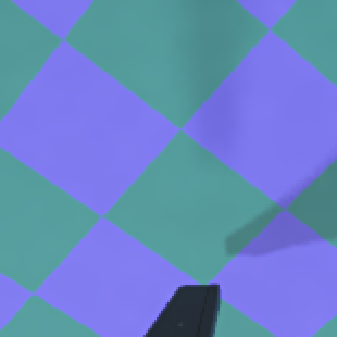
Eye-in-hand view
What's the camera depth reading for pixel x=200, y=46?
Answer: about 0.142 meters
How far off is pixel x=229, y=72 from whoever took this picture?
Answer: about 0.143 meters
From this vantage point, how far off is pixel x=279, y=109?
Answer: about 0.145 meters
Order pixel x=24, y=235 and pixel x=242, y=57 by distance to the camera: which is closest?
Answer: pixel x=242, y=57
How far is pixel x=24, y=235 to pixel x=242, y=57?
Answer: about 0.068 meters
